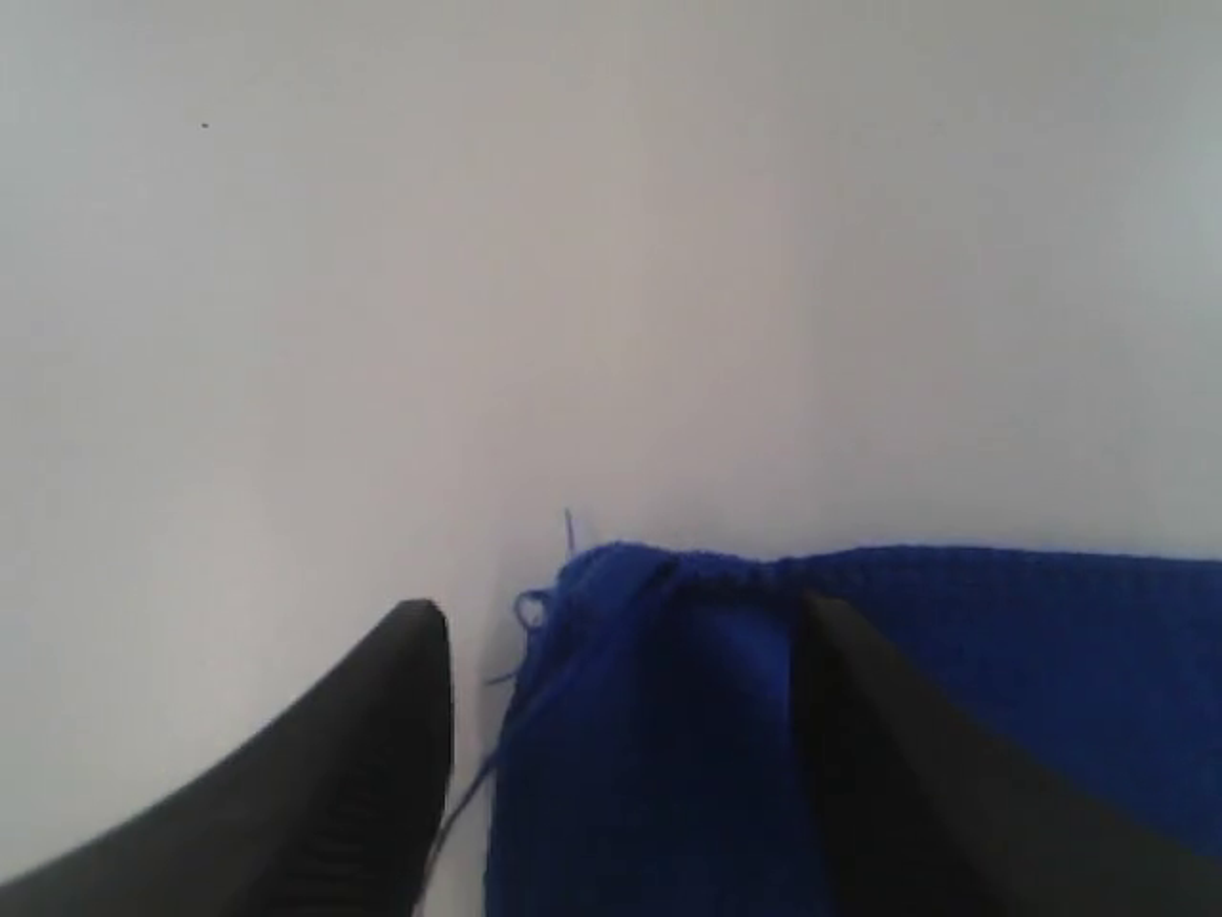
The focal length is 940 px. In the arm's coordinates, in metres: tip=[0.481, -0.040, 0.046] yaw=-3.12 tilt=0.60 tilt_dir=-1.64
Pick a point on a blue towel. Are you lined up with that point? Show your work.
Blue towel: at (993, 633)
Spot straight below the gripper: (610, 664)
Gap right in the image ≈ 0.060 m
Gap up in the image ≈ 0.005 m
Image right, in the arm's axes = (cos(yaw), sin(yaw)) = (cos(-3.12), sin(-3.12)) = (-1.000, -0.022)
Image up, in the arm's axes = (-sin(yaw), cos(yaw)) = (0.022, -1.000)
Move = gap right × image right + gap up × image up = 0.060 × (-1.000, -0.022) + 0.005 × (0.022, -1.000) = (-0.060, -0.006) m
New position = tip + move = (0.481, -0.040) + (-0.060, -0.006) = (0.421, -0.046) m
Distance to move = √((-0.060)² + (-0.006)²) = 0.060 m
Lined up (within 0.02 m)? 0.060 ≥ 0.02, so no
